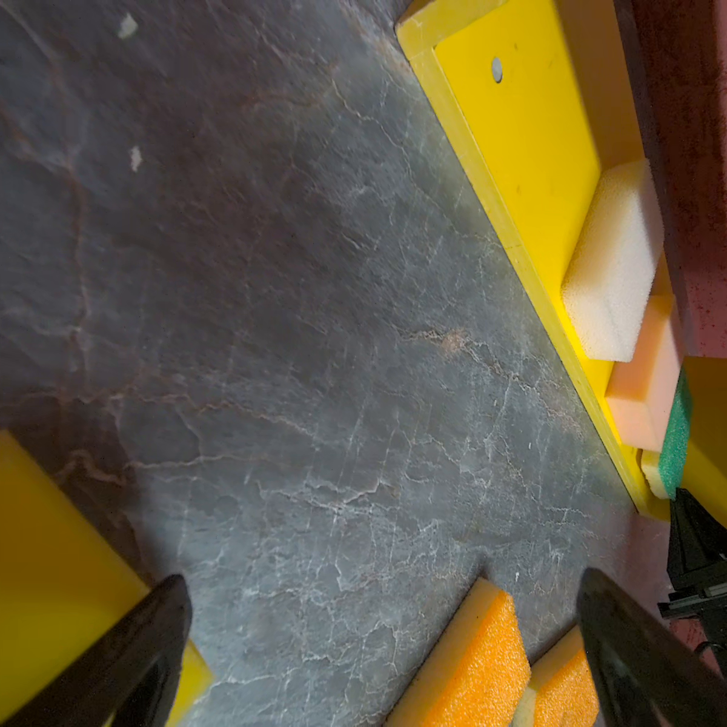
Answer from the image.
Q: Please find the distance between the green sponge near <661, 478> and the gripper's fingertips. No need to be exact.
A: 0.40 meters
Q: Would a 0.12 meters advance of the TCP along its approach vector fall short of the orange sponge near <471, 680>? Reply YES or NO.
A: NO
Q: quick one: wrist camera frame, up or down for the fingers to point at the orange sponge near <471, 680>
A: Down
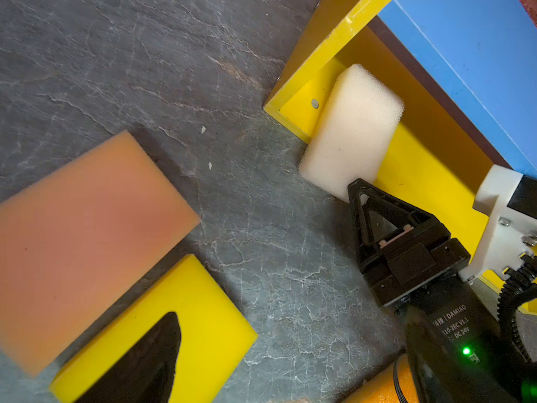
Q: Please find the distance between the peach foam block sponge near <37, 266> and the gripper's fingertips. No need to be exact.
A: 0.13 meters
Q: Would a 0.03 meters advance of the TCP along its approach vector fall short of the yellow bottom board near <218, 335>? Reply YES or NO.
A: YES
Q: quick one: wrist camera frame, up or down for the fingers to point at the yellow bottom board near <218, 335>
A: Down
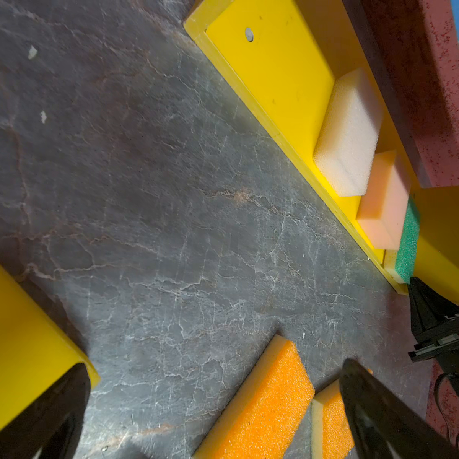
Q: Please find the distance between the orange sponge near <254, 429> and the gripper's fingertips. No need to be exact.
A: 0.15 meters
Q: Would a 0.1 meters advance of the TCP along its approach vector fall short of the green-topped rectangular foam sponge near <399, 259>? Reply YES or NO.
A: YES
